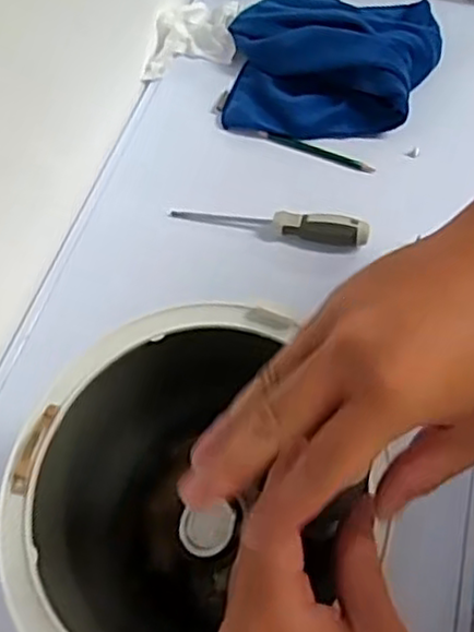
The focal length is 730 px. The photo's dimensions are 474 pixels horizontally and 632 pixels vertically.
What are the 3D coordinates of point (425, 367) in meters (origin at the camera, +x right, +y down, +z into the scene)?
(0.073, 0.019, 0.285)

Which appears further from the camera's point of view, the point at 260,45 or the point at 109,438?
the point at 260,45

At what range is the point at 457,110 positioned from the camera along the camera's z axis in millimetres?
743

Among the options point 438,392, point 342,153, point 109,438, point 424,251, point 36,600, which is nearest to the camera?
point 438,392

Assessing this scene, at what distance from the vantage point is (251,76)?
76.4 centimetres

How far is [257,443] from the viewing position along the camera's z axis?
0.309 metres

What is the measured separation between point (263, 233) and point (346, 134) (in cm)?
14.9

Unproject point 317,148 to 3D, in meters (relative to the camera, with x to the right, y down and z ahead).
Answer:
(0.082, -0.171, 0.726)

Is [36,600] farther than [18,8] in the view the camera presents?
No

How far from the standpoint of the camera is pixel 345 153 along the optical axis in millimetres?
723

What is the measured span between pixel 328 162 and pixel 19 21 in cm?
38.7

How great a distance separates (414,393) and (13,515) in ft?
0.796

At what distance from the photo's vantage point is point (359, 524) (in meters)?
0.365

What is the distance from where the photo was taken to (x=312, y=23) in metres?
0.725

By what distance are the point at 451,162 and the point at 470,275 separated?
0.454 metres

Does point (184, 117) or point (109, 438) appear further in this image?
point (184, 117)

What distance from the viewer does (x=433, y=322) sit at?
0.954 ft

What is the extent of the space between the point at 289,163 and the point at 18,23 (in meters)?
0.351

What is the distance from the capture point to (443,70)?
2.497 ft

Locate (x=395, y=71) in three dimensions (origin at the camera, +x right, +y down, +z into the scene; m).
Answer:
(0.161, -0.247, 0.694)

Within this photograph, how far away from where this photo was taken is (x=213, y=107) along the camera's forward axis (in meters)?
0.772

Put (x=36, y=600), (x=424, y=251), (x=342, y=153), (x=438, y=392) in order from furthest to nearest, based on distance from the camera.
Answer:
1. (x=342, y=153)
2. (x=36, y=600)
3. (x=424, y=251)
4. (x=438, y=392)

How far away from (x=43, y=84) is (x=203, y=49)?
193 millimetres
